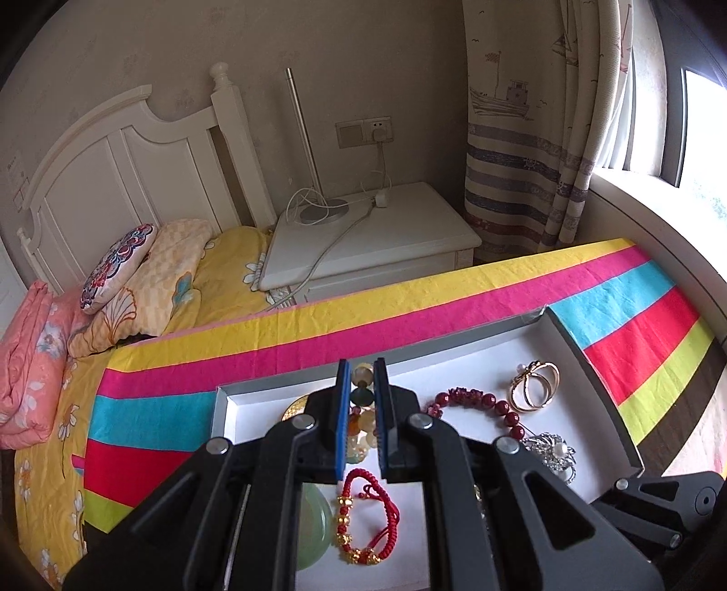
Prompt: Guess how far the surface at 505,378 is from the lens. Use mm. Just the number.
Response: 196

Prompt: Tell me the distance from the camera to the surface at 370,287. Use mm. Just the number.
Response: 634

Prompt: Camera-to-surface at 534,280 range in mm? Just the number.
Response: 271

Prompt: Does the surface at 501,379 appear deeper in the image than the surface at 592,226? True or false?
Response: false

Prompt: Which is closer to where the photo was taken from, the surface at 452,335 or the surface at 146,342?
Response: surface at 452,335

